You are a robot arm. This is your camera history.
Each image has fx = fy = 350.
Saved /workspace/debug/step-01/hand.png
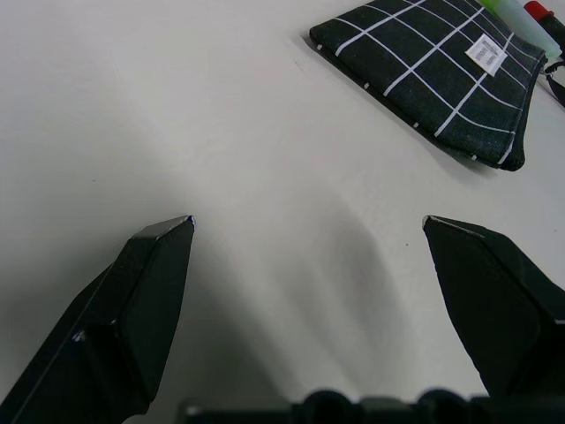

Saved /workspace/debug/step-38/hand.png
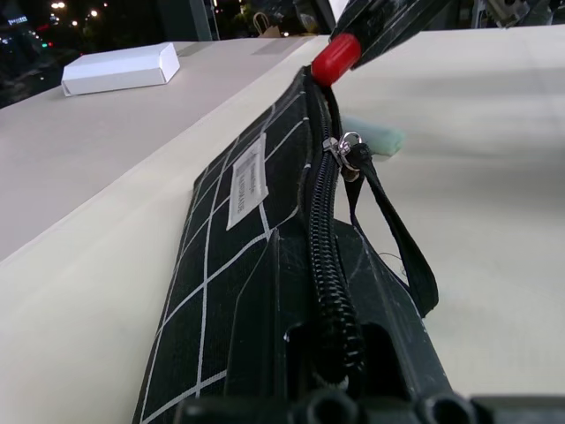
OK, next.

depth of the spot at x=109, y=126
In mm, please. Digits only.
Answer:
417
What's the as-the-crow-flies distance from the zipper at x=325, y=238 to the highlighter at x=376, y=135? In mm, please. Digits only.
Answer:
219
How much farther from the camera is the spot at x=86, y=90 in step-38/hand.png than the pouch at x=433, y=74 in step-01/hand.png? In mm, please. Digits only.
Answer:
339
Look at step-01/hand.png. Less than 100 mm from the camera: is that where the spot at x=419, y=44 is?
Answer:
no
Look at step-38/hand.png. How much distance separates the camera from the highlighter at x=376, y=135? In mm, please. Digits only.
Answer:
272
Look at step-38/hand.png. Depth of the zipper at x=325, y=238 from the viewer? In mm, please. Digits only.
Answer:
73
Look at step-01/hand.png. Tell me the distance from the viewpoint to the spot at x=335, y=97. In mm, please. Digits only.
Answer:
177
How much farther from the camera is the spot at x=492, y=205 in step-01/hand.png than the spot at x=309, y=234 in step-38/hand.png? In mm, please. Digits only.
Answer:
104
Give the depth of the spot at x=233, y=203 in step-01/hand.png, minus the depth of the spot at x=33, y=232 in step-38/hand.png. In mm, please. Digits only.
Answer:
-139
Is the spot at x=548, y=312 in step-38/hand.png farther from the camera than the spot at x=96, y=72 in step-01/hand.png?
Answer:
yes
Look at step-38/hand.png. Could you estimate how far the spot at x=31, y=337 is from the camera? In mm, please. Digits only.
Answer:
182
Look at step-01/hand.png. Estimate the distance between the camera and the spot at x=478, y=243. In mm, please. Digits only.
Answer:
76
